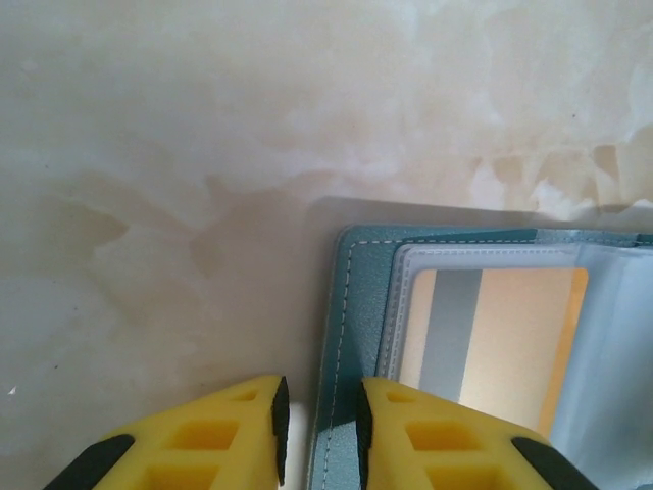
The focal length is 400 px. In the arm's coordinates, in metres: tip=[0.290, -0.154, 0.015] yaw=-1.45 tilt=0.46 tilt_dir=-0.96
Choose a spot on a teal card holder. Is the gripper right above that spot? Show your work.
Teal card holder: at (359, 296)
Where the gripper would land: (323, 394)
Gap right in the picture ~ 0.006 m
Gap up in the picture ~ 0.025 m
Picture right, in the arm's axes = (cos(yaw), sin(yaw)) = (cos(-1.45), sin(-1.45)) = (0.121, -0.993)
Picture up, in the arm's axes = (-sin(yaw), cos(yaw)) = (0.993, 0.121)
Move = gap right * picture right + gap up * picture up = 0.006 * (0.121, -0.993) + 0.025 * (0.993, 0.121) = (0.026, -0.003) m
New position = tip + move = (0.290, -0.154) + (0.026, -0.003) = (0.316, -0.157) m
Length of the move = sqrt(0.026**2 + (-0.003)**2) = 0.026 m
Lined up (within 0.02 m)? 0.026 >= 0.02, so no
